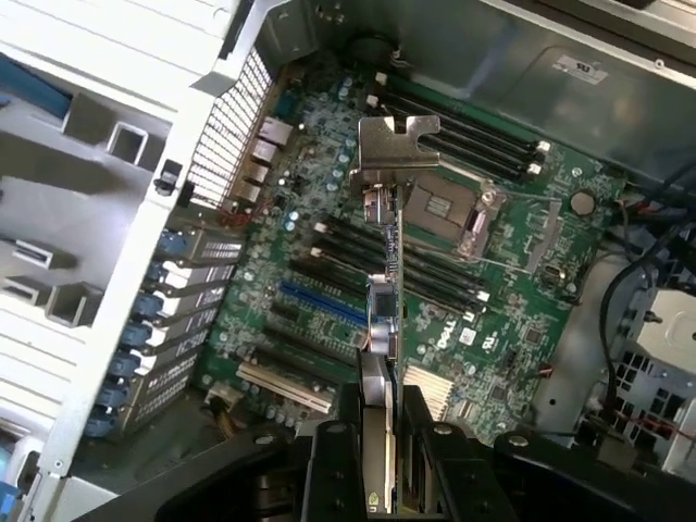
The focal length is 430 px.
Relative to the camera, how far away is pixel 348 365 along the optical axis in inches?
14.67

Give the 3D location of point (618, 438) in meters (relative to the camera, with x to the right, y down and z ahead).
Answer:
(0.190, 0.121, 0.297)

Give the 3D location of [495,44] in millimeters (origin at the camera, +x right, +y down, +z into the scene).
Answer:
(95, -143, 273)

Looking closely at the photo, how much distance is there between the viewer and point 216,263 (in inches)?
12.57

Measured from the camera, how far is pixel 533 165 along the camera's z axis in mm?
350

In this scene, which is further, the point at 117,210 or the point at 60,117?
the point at 117,210

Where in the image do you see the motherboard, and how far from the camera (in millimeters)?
(511, 326), 370 millimeters

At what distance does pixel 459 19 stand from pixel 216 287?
26.0 cm

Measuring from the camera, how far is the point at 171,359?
31.1cm

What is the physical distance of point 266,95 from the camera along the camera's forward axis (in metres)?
0.336

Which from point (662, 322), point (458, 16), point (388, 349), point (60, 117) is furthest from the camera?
point (60, 117)

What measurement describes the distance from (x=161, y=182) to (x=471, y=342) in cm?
27.6

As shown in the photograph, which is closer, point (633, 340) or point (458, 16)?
point (458, 16)

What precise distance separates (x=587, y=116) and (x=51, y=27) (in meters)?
0.480

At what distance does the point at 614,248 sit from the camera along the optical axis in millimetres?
368

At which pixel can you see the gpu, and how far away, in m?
(384, 315), 0.146 m

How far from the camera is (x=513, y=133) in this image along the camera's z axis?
0.365m

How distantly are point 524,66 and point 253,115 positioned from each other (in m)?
0.195

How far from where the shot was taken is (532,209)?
36.7cm
